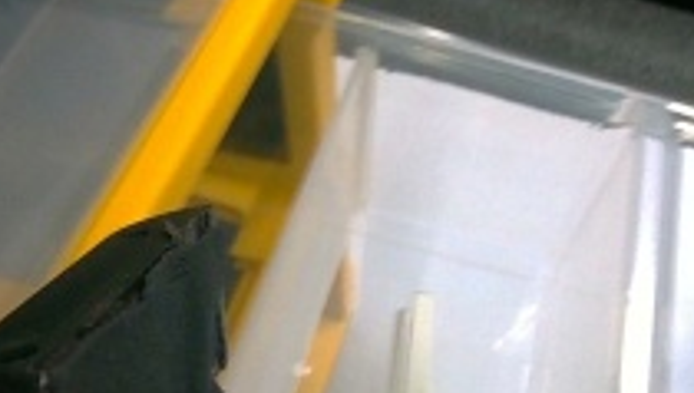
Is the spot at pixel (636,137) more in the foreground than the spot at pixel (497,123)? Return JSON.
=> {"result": true}
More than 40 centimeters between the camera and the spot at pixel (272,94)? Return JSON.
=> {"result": false}
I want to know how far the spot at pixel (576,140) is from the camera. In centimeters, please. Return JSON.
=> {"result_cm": 18.2}
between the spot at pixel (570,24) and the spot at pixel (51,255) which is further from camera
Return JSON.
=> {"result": "spot at pixel (570,24)"}
